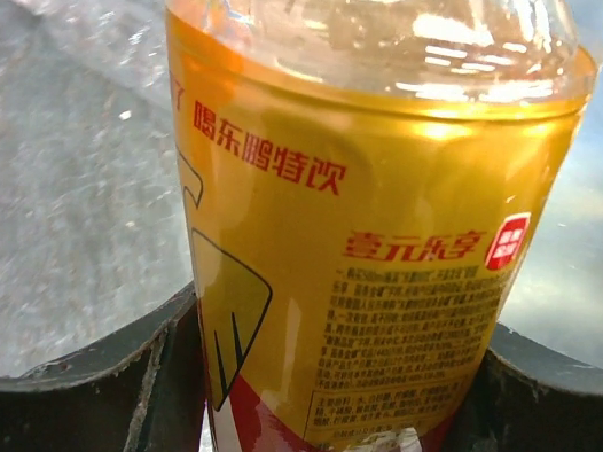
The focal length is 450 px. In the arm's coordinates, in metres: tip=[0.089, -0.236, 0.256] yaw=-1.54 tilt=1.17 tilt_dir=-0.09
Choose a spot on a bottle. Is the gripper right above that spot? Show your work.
Bottle: at (380, 102)
Where the gripper would land: (318, 283)
Gap right in the image ≈ -0.022 m (measured in the arm's xy plane; from this camera angle, the point appears right of the landing spot)
Gap up in the image ≈ 0.006 m
Image right, in the arm's axes = (cos(yaw), sin(yaw)) = (cos(-1.54), sin(-1.54)) = (0.031, -1.000)
Image up, in the arm's axes = (-sin(yaw), cos(yaw)) = (1.000, 0.031)
Move = gap right · image right + gap up · image up = -0.022 · (0.031, -1.000) + 0.006 · (1.000, 0.031) = (0.005, 0.022) m
Target = tip + move = (0.089, -0.236) + (0.005, 0.022) = (0.094, -0.214) m
Length of the move = √(0.005² + 0.022²) = 0.023 m
Lined up (within 0.02 m)? 0.023 ≥ 0.02, so no
